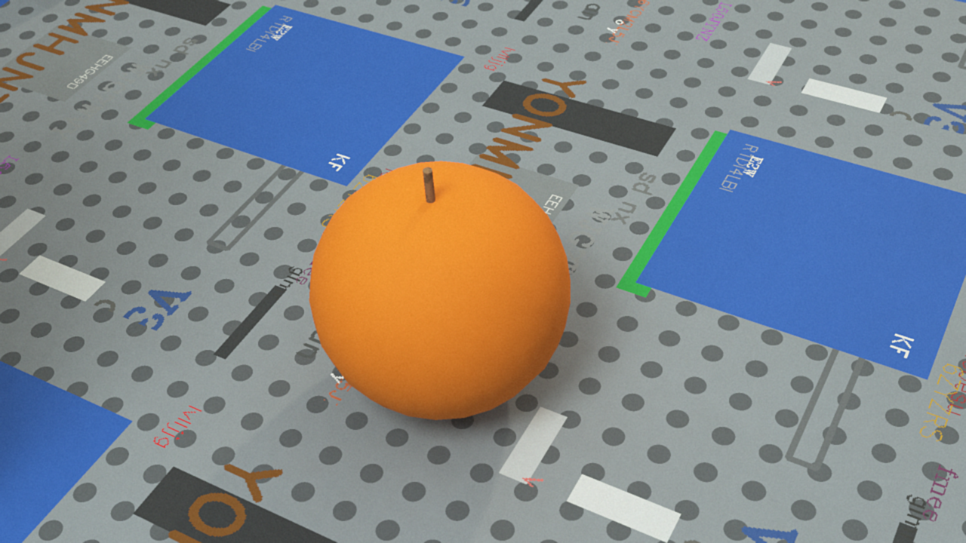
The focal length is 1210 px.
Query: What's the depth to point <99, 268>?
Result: Around 39.8 centimeters.
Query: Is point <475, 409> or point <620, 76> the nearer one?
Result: Point <475, 409>.
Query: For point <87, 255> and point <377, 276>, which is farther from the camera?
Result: Point <87, 255>.
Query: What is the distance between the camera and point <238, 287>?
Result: Around 38.9 centimeters.
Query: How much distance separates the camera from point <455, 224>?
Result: Around 30.8 centimeters.
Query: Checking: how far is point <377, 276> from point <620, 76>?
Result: Around 18.9 centimeters.
